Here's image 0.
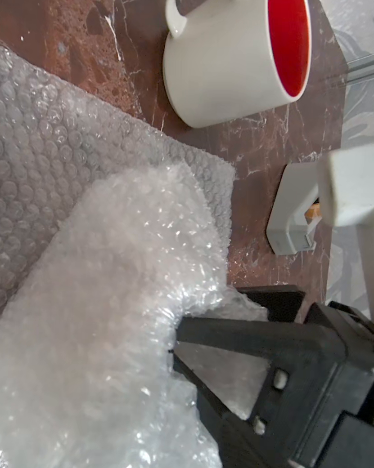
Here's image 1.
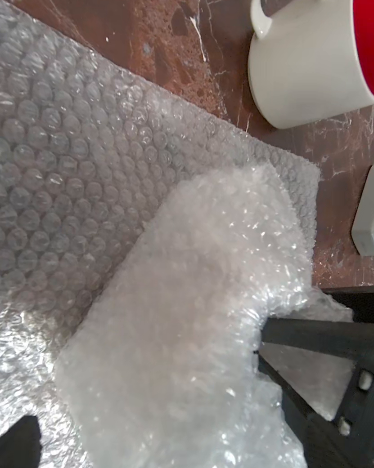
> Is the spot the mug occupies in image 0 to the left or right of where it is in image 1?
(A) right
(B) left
(B)
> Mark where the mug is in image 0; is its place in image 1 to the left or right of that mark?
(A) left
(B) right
(B)
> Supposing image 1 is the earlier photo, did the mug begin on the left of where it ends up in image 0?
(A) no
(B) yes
(A)
